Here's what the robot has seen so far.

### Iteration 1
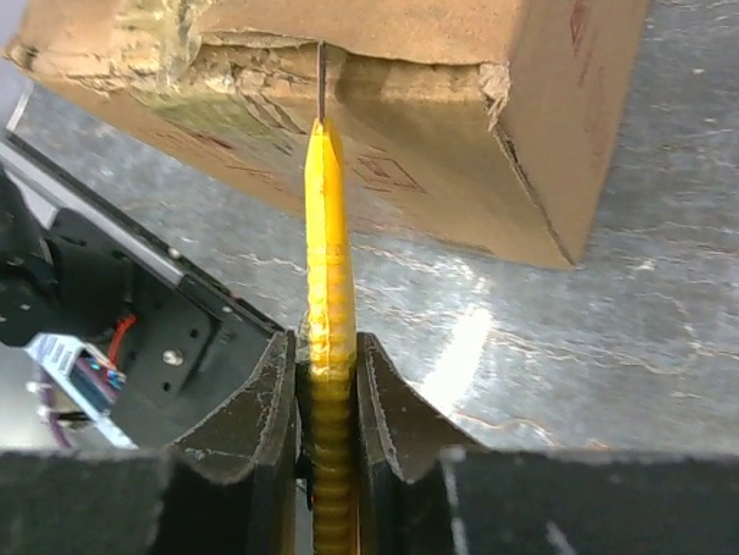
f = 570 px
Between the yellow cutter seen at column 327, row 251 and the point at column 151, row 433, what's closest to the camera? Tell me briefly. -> Should be the yellow cutter seen at column 327, row 251.
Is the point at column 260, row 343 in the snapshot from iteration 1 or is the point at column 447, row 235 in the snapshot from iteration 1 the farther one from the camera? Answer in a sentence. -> The point at column 260, row 343 in the snapshot from iteration 1 is farther.

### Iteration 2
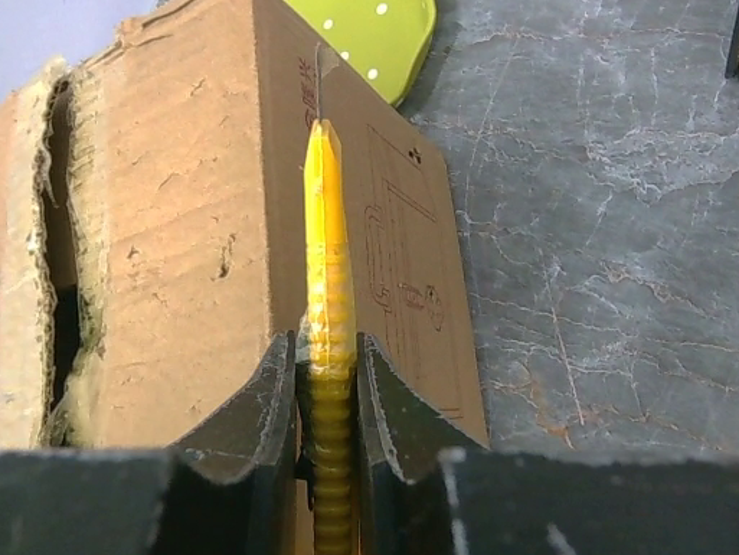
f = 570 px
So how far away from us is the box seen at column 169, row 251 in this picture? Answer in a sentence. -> The box seen at column 169, row 251 sits about 17.5 centimeters away.
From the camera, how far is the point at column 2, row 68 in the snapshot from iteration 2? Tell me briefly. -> About 50.2 centimeters from the camera.
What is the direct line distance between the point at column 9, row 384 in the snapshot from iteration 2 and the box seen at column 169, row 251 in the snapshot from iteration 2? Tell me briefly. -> About 8.4 centimeters, straight-line.
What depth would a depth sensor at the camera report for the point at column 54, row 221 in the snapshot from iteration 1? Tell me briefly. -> Approximately 45.0 centimeters.
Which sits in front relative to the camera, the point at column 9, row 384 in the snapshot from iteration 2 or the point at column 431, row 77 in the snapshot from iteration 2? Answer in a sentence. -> The point at column 9, row 384 in the snapshot from iteration 2 is nearer.
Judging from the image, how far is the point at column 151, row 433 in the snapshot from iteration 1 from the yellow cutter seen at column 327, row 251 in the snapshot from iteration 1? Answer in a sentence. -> They're about 31.2 centimeters apart.
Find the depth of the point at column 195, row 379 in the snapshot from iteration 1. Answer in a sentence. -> It's about 36.4 centimeters away.
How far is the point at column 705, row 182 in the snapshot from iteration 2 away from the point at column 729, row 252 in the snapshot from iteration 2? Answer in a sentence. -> They're about 3.6 centimeters apart.
